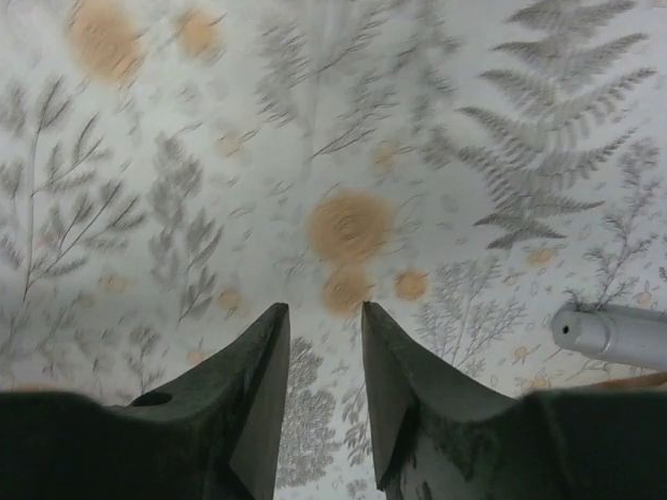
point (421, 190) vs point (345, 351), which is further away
point (345, 351)
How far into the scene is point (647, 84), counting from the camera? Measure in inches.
9.4
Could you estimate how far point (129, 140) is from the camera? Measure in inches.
8.3
